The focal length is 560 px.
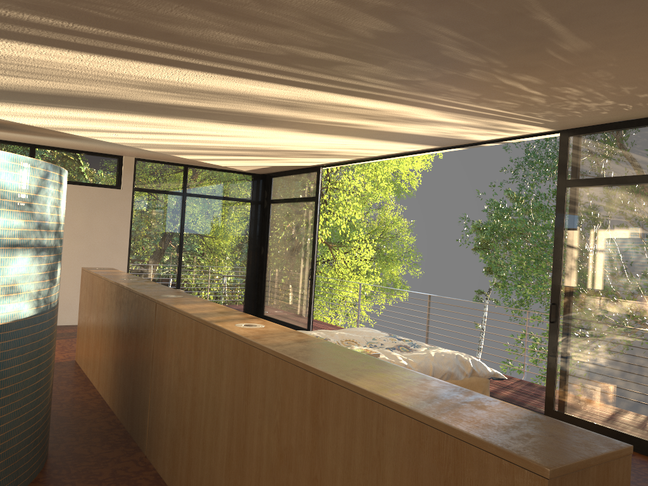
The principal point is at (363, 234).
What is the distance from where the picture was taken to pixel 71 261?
7875 mm

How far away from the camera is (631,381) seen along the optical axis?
4166mm

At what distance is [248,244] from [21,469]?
6.70m

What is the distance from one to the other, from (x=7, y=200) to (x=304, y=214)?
5810mm

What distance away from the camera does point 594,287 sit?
14.6ft

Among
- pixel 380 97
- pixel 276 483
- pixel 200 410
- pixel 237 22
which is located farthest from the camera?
pixel 200 410

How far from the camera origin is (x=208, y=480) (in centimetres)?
260

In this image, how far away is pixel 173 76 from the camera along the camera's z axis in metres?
1.86

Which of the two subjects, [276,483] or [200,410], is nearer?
[276,483]

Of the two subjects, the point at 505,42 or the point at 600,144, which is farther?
the point at 600,144

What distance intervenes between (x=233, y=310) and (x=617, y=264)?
9.61ft

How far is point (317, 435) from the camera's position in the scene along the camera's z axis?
1.84 meters

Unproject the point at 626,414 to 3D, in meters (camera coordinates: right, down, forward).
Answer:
(1.97, 1.35, 4.18)

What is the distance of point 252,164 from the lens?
6762mm

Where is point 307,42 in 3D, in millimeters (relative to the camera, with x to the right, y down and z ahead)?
(-155, -533, 1552)

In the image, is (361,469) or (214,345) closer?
(361,469)

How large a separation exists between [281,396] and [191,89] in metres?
1.19

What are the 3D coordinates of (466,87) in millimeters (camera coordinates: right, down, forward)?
(447, -637, 2423)

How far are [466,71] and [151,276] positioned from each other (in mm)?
7591

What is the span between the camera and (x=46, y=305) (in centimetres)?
308

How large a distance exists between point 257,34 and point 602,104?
2506 mm

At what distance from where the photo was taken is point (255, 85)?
209cm

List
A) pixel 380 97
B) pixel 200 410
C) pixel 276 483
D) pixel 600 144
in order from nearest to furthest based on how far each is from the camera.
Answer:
pixel 276 483, pixel 380 97, pixel 200 410, pixel 600 144
